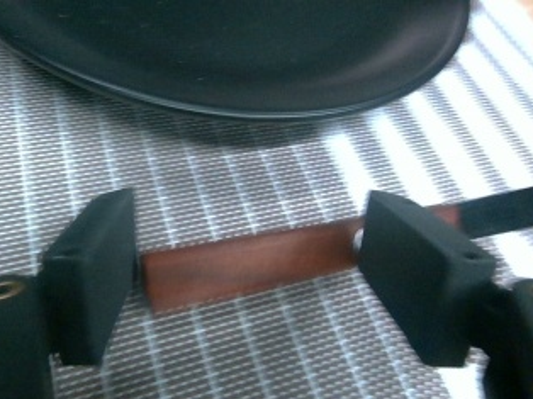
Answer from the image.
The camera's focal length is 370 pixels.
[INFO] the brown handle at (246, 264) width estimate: 15 mm.
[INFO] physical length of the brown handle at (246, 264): 56 mm.
